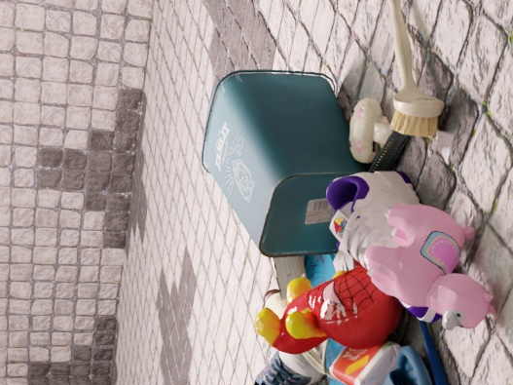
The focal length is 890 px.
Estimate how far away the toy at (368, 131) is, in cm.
120.2
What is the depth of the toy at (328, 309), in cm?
117.1
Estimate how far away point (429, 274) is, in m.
0.93
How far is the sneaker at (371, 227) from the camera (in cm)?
108.0
